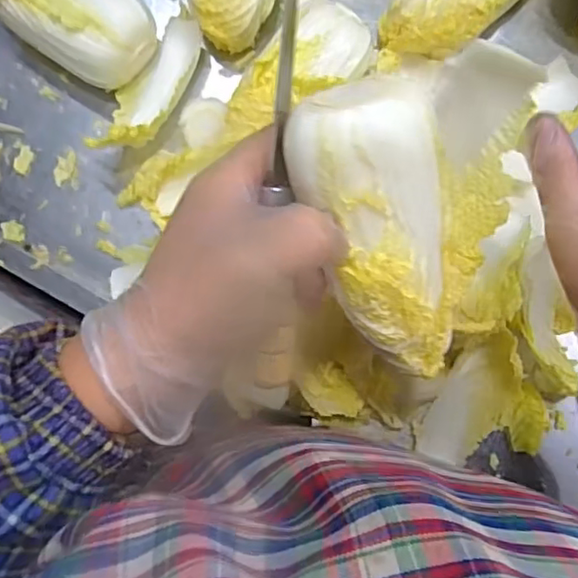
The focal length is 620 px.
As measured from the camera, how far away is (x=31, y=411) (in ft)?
0.839

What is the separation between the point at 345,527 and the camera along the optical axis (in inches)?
8.54

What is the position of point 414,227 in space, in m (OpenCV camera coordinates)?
(0.056, -0.026, 0.259)

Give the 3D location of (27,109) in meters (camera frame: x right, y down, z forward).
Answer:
(-0.211, -0.149, 0.545)

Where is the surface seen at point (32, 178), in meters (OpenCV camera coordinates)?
(-0.203, -0.090, 0.536)

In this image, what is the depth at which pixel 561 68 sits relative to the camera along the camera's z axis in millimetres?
497

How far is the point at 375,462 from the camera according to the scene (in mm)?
258

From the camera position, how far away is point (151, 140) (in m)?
0.527

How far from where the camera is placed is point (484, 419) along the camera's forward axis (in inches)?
18.44

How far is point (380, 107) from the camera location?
0.242 metres

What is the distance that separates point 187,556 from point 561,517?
142mm

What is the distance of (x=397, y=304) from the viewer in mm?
268

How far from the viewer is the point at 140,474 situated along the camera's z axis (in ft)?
1.035
